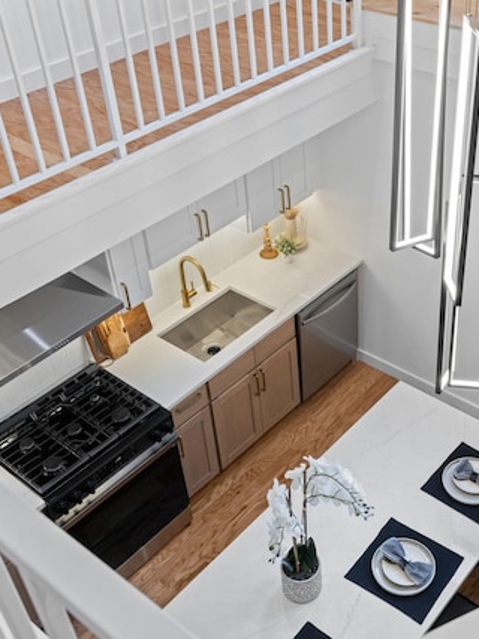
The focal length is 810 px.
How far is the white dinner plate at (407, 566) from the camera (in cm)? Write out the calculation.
Edge pixels: (370, 566), (436, 566)
Actual size ≈ 30.2 cm
Size in pixels = 436 - 370 = 66 px
Distance from the camera = focal length × actual size / size in pixels = 810 × 30.2 / 66 = 370.6 cm
